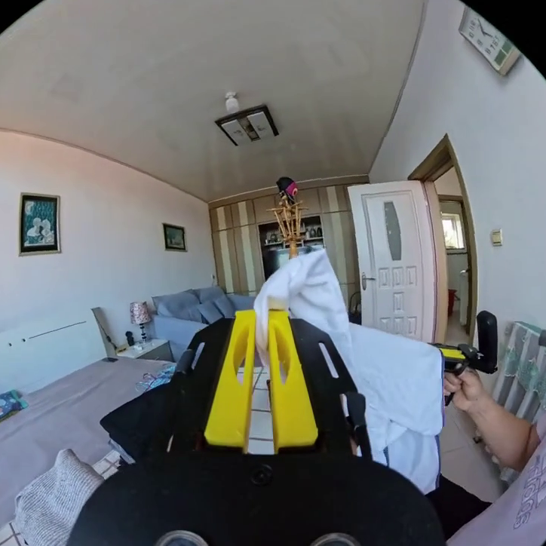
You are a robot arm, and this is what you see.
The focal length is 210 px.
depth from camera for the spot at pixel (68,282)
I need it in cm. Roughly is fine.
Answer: 154
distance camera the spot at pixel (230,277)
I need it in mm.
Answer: 4367
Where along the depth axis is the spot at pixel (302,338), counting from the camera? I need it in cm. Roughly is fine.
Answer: 10
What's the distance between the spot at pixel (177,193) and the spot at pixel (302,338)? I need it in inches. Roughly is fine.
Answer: 160
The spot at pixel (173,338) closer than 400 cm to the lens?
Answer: yes
